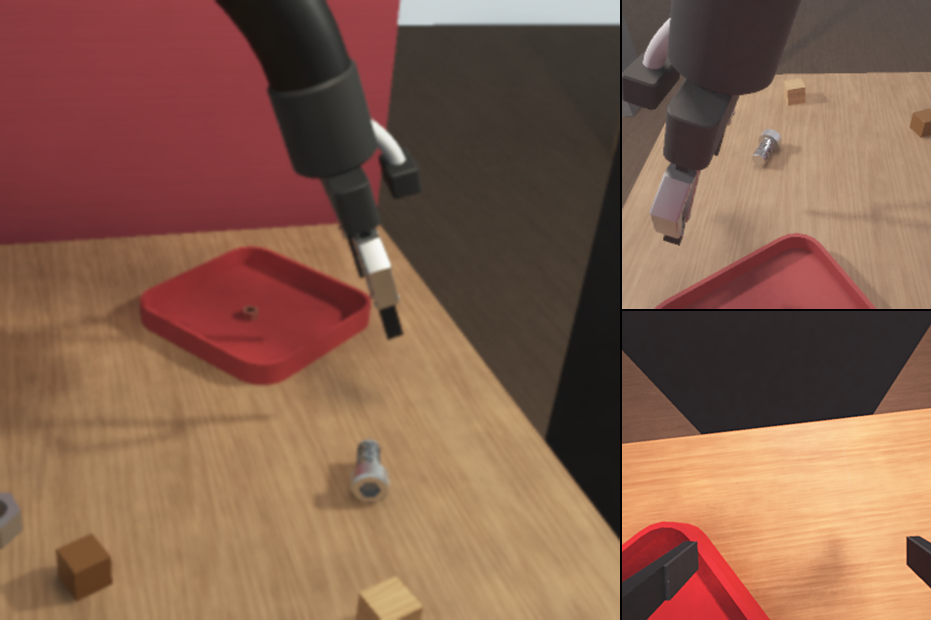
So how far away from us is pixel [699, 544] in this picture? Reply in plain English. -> Roughly 0.169 m from the viewpoint.
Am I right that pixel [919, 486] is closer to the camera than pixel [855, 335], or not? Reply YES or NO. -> YES
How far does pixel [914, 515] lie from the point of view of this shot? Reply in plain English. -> Its depth is about 0.180 m.
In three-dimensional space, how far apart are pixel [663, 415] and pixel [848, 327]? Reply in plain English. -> That's roughly 1.094 m.
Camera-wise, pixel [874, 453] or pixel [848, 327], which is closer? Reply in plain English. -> Pixel [874, 453] is in front.
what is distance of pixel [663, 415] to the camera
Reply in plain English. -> Roughly 1.228 m.
